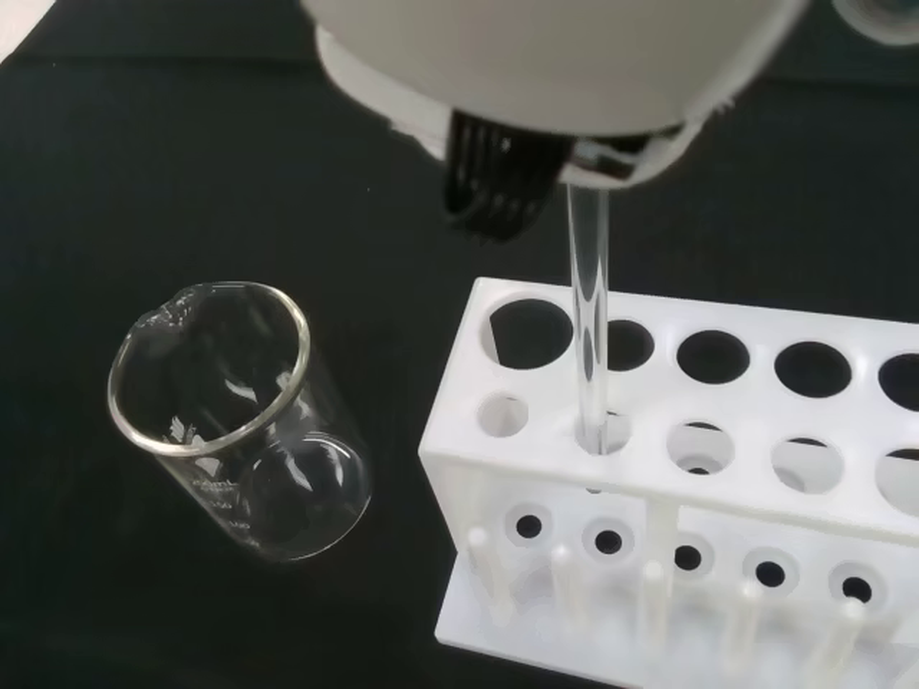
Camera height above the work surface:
321 millimetres
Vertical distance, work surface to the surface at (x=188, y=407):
61 millimetres
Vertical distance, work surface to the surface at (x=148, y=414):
80 millimetres
